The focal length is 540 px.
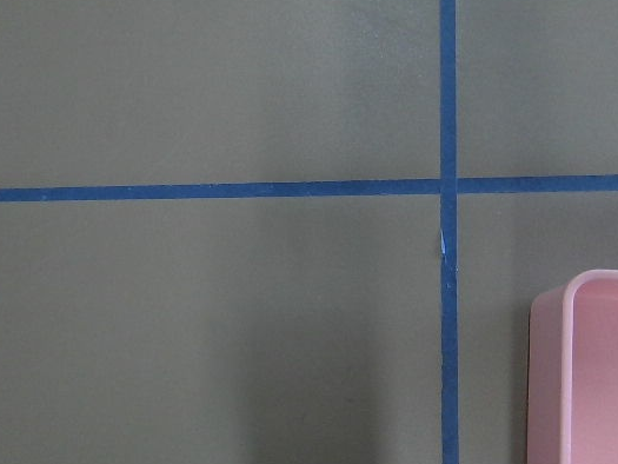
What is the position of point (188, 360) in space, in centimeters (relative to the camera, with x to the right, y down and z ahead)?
(-8.3, 8.9, 37.2)

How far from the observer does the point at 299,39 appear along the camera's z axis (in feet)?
1.25

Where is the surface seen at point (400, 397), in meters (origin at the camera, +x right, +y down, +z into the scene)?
(0.059, 0.106, 0.347)

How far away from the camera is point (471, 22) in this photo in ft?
1.20

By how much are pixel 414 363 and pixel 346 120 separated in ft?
0.55

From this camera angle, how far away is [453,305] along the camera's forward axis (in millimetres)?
348

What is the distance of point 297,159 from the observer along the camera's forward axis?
1.227 ft

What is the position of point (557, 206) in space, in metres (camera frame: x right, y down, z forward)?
(0.156, -0.016, 0.344)

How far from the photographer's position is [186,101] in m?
0.39

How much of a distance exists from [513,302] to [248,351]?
17.5cm

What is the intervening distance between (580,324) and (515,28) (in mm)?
194

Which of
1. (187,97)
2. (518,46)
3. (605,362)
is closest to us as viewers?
(605,362)

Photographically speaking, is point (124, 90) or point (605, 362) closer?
point (605, 362)

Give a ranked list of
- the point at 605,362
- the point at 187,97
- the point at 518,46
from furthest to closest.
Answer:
the point at 187,97, the point at 518,46, the point at 605,362

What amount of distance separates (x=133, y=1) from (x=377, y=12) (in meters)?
0.18

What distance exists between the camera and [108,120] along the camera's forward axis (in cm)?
40.0

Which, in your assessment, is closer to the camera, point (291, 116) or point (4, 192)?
point (291, 116)

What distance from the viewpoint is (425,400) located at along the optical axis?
34.4 cm

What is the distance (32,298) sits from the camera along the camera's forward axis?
39.6 cm

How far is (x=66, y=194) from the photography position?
399mm

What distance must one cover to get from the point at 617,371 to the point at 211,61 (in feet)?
1.10

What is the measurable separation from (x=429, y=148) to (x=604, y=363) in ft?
0.56

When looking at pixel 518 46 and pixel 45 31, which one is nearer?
pixel 518 46
